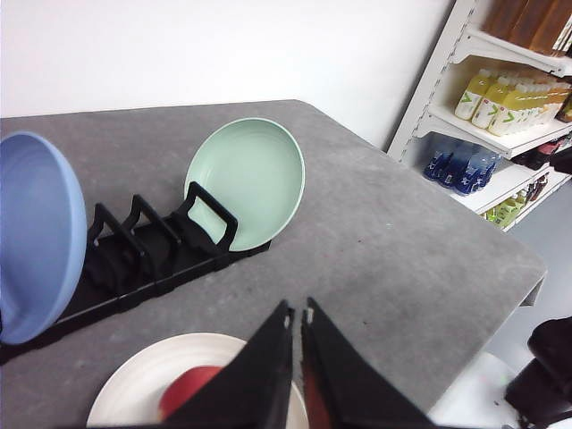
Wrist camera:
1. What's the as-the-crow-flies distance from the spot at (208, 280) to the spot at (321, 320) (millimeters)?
It comes to 467 mm.
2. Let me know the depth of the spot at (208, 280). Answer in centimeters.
About 55.3 cm from the camera.
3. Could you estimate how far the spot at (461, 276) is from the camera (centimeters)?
I'd estimate 73.2 cm.
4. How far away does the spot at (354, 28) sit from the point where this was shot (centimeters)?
That's 123.9 cm.
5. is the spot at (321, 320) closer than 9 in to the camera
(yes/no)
yes
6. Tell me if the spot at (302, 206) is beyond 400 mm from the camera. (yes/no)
yes
